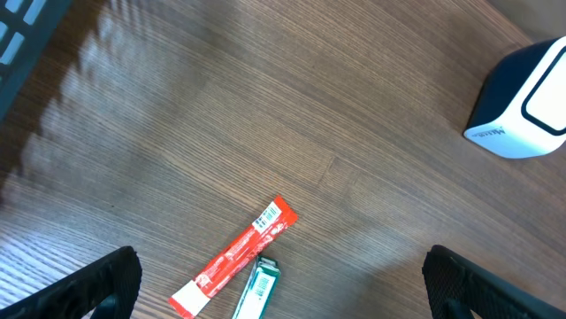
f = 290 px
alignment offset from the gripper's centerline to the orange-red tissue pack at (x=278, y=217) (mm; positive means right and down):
-6, 123
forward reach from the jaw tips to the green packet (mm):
132
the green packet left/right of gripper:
left
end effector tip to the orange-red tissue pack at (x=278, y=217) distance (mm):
222
